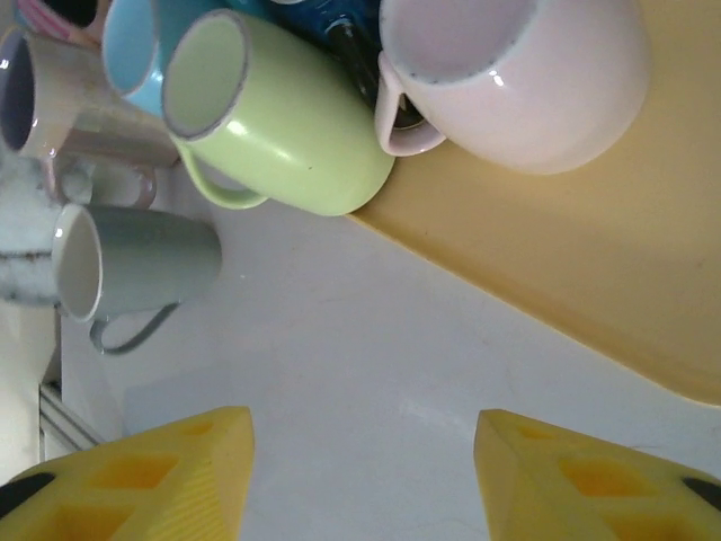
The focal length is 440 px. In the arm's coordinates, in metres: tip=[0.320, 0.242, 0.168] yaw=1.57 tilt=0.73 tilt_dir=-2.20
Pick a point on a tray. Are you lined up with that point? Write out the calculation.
Tray: at (604, 248)
Where the gripper would land if lowered vertically: (542, 327)
Error right in the picture: about 0.024 m
Error up in the picture: about 0.038 m
Picture right, in the arm's axes = (cos(yaw), sin(yaw)) = (cos(1.57), sin(1.57)) = (0.001, 1.000)
Picture up, in the arm's axes = (-sin(yaw), cos(yaw)) = (-1.000, 0.001)
Move = error right * picture right + error up * picture up = 0.024 * (0.001, 1.000) + 0.038 * (-1.000, 0.001) = (-0.038, 0.024) m
New position = tip + move = (0.320, 0.242) + (-0.038, 0.024) = (0.282, 0.266) m
Distance to move = sqrt((-0.038)^2 + 0.024^2) = 0.045 m
Lined up (within 0.02 m)? 0.045 >= 0.02, so no
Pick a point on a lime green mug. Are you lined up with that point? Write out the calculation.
Lime green mug: at (261, 107)
Where the gripper would land if lowered vertically: (542, 327)
Error right in the picture: about -0.089 m
Error up in the picture: about 0.095 m
Picture right, in the arm's axes = (cos(yaw), sin(yaw)) = (cos(1.57), sin(1.57)) = (0.001, 1.000)
Picture up, in the arm's axes = (-sin(yaw), cos(yaw)) = (-1.000, 0.001)
Move = error right * picture right + error up * picture up = -0.089 * (0.001, 1.000) + 0.095 * (-1.000, 0.001) = (-0.095, -0.089) m
New position = tip + move = (0.320, 0.242) + (-0.095, -0.089) = (0.225, 0.153) m
Distance to move = sqrt((-0.095)^2 + (-0.089)^2) = 0.130 m
Lined up (within 0.02 m)? 0.130 >= 0.02, so no
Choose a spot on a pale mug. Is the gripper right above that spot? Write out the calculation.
Pale mug: at (59, 104)
Where the gripper would land if lowered vertically: (542, 327)
Error right in the picture: about -0.291 m
Error up in the picture: about 0.132 m
Picture right, in the arm's axes = (cos(yaw), sin(yaw)) = (cos(1.57), sin(1.57)) = (0.001, 1.000)
Picture up, in the arm's axes = (-sin(yaw), cos(yaw)) = (-1.000, 0.001)
Move = error right * picture right + error up * picture up = -0.291 * (0.001, 1.000) + 0.132 * (-1.000, 0.001) = (-0.132, -0.291) m
New position = tip + move = (0.320, 0.242) + (-0.132, -0.291) = (0.188, -0.049) m
Distance to move = sqrt((-0.132)^2 + (-0.291)^2) = 0.320 m
Lined up (within 0.02 m)? 0.320 >= 0.02, so no
